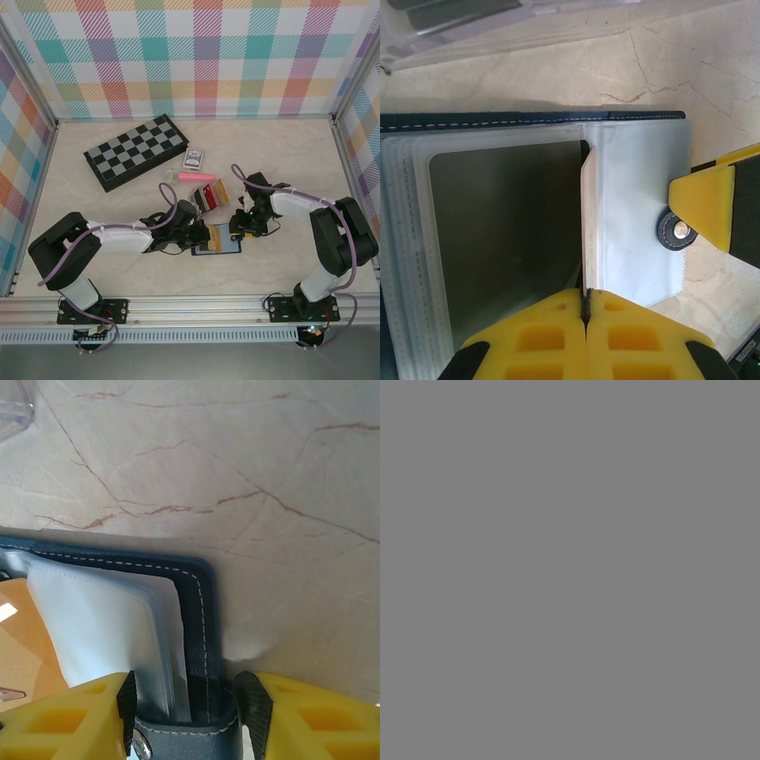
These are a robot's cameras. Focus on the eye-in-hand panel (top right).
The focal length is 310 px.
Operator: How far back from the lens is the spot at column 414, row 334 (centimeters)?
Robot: 9.2
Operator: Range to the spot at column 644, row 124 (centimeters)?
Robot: 13.4
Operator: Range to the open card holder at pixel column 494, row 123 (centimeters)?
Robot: 10.0
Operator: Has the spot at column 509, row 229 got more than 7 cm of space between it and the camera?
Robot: yes
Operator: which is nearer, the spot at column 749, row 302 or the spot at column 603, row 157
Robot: spot at column 603, row 157
